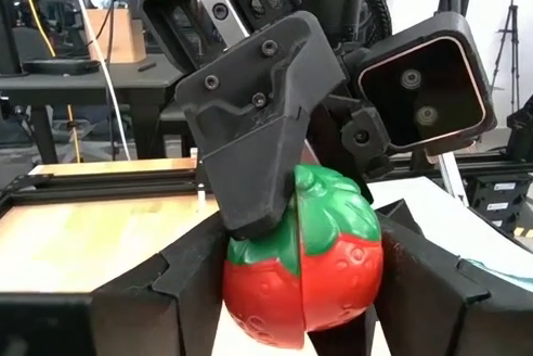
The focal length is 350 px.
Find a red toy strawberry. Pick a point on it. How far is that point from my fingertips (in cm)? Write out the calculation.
Where the fingertips would meet: pixel (292, 225), depth ≈ 11.0 cm
Red toy strawberry: pixel (306, 275), depth ≈ 7.7 cm
Forward = object depth - fingertip depth = 7.7 - 11.0 = -3.3 cm
Right of the fingertips ≈ 0.0 cm
Down from the fingertips ≈ 0.5 cm
Distance = sqrt(forward^2 + right^2 + down^2) = sqrt((-3.3)^2 + 0.0^2 + 0.5^2) = 3.3 cm
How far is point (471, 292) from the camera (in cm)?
5.9
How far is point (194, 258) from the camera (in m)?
0.072
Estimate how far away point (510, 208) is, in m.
0.701
